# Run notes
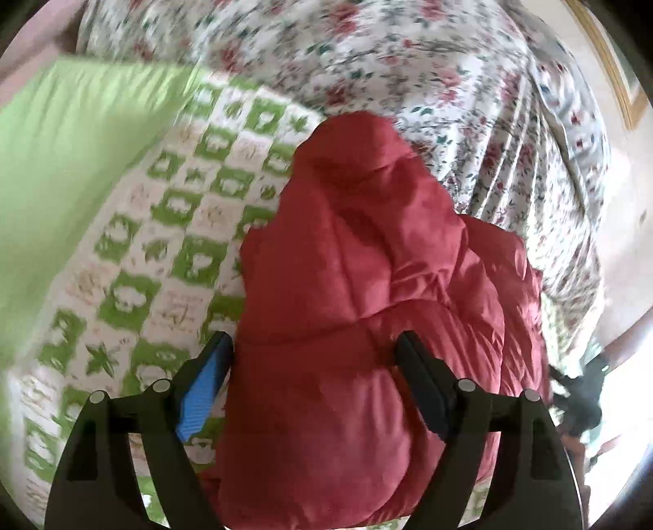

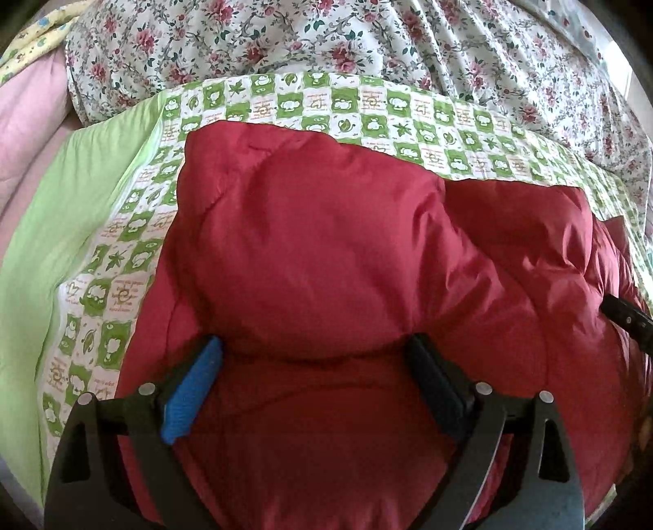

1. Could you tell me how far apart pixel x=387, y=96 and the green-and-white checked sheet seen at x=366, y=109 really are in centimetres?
Around 4.3 cm
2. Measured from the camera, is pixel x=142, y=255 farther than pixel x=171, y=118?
No
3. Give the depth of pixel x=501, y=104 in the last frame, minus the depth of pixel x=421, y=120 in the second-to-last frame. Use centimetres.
3.8 cm
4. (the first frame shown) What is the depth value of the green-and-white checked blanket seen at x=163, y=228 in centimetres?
Around 19.1 cm
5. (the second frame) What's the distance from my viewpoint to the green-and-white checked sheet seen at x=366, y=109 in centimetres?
Around 30.3 cm
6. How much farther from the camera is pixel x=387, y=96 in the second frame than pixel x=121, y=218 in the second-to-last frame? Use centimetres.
12.1 cm
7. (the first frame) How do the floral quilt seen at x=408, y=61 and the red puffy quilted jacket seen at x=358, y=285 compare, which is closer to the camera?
The red puffy quilted jacket
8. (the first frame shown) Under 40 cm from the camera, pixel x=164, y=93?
Yes
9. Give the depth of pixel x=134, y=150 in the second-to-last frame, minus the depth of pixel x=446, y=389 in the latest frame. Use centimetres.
12.7 cm
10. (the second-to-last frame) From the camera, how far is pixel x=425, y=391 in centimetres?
Around 7.6 cm
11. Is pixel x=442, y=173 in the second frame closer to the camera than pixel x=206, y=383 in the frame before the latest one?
No
